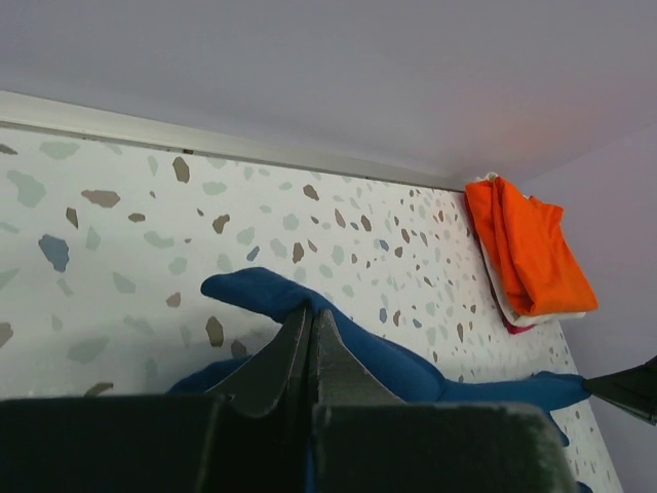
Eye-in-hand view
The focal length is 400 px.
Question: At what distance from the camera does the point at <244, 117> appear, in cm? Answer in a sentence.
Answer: From the lens, the point at <244, 117> is about 32.9cm away.

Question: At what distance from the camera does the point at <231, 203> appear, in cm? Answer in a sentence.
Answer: From the lens, the point at <231, 203> is about 31.1cm away.

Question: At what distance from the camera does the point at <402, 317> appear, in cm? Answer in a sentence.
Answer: From the lens, the point at <402, 317> is about 41.7cm away.

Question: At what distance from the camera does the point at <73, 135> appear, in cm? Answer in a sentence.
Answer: From the lens, the point at <73, 135> is about 24.6cm away.

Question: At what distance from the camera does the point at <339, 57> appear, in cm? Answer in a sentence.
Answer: From the lens, the point at <339, 57> is about 28.4cm away.

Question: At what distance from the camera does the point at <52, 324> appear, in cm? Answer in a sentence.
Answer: From the lens, the point at <52, 324> is about 20.4cm away.

